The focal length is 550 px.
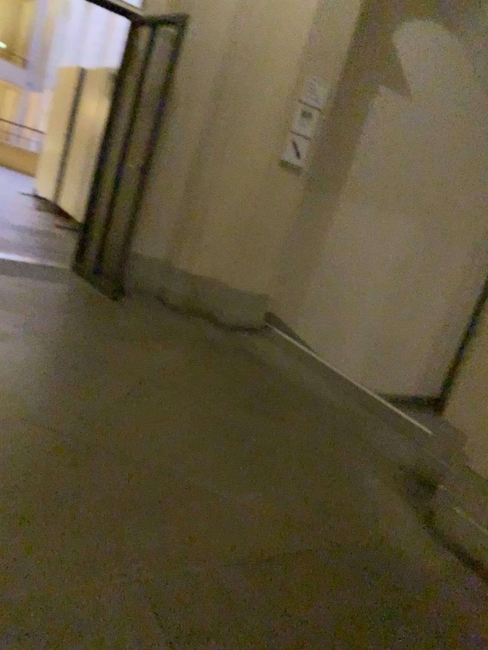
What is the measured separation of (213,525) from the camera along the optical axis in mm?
1907

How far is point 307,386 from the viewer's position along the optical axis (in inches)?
145

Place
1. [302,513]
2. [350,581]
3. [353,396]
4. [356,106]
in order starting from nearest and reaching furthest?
1. [350,581]
2. [302,513]
3. [353,396]
4. [356,106]

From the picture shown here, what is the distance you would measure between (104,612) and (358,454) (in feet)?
5.63

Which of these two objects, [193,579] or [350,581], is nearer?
[193,579]

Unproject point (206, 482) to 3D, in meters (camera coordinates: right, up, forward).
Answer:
(-0.15, -0.65, 2.16)

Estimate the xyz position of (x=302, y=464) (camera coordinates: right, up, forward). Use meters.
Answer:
(0.28, -0.69, 2.55)

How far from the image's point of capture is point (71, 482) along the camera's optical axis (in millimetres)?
1891

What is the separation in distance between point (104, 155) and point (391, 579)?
404 cm

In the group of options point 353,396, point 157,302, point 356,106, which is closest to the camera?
point 353,396

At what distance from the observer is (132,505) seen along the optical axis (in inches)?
73.7

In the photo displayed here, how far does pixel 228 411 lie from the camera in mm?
2904

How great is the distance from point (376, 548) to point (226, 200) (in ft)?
9.88

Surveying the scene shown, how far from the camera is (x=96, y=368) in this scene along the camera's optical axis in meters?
2.90

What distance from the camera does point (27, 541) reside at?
158 centimetres

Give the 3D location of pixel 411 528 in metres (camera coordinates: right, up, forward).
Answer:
(0.70, -0.88, 2.28)

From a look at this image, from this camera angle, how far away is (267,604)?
1.62 metres

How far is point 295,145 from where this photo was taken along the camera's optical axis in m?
4.20

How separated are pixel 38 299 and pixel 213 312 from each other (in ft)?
4.53

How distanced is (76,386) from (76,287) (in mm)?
1904

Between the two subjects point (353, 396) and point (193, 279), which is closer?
point (353, 396)

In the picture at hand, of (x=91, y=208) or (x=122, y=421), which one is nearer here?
(x=122, y=421)

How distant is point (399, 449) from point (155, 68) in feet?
11.4
